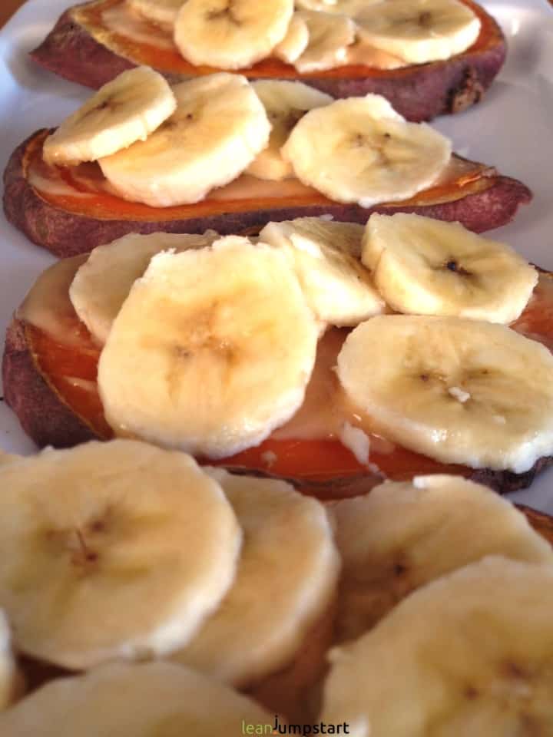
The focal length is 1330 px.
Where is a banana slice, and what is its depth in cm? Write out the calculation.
Location: (209, 349)
Edge pixels: (118, 432), (292, 271)
Size in the image = √((292 - 118)² + (432 - 271)²) = 237 px
Actual size ≈ 3.3 cm
Depth = focal length · actual size / size in the image = 1330 · 3.3 / 237 = 18.5 cm
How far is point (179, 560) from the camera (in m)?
0.15
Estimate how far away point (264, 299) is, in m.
0.19
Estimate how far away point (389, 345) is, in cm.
18.9
